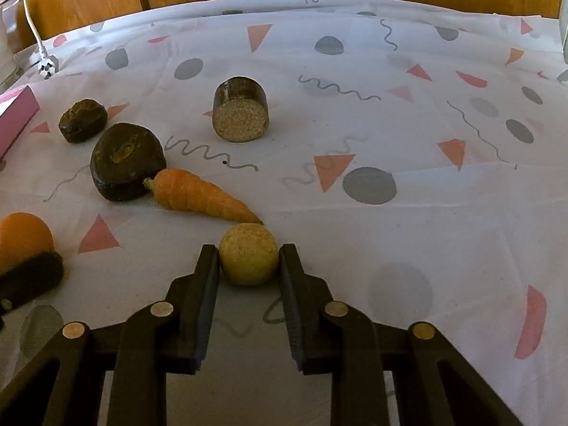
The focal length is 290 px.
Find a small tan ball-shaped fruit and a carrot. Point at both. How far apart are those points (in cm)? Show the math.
Small tan ball-shaped fruit: pixel (248, 255), depth ≈ 10.8 cm
Carrot: pixel (197, 196), depth ≈ 14.1 cm
Difference across the image ≈ 3.2 cm
Depth difference = 14.1 − 10.8 = 3.3 cm
Total distance = √(difference across the image² + depth difference²) = √(3.2² + 3.3²) = 4.6 cm
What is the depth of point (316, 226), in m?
0.13
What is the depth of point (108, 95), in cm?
25.9
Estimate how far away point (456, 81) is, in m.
0.21
